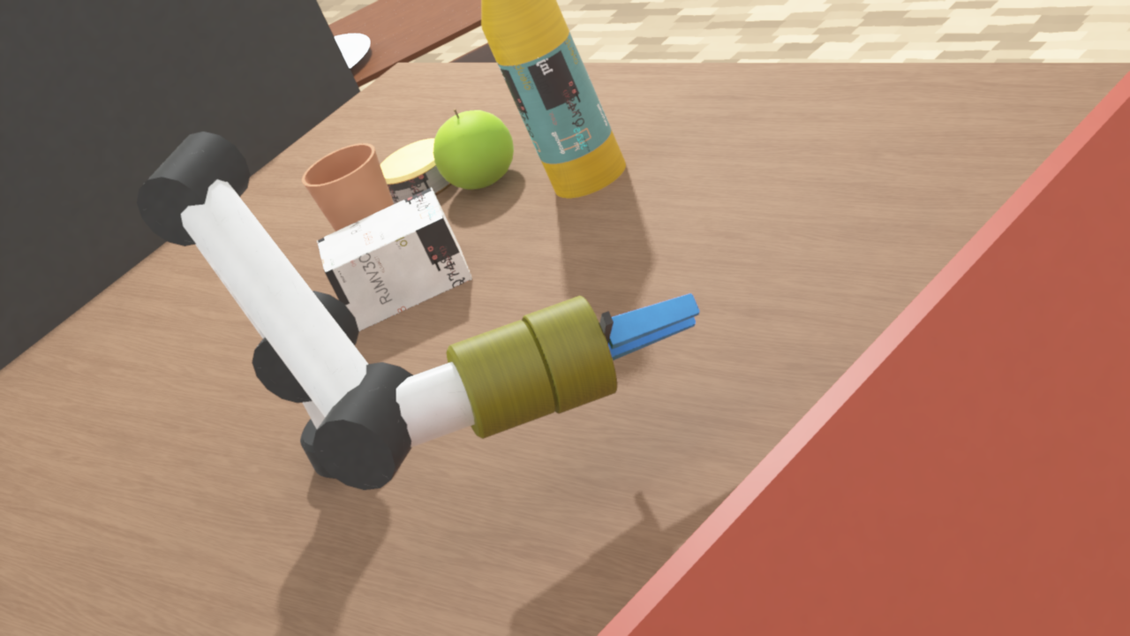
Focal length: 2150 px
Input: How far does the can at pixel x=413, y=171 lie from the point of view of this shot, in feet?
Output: around 7.3 ft
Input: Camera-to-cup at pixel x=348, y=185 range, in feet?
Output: around 6.9 ft
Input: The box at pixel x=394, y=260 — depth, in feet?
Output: around 6.6 ft
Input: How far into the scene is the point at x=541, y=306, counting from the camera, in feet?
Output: around 6.3 ft
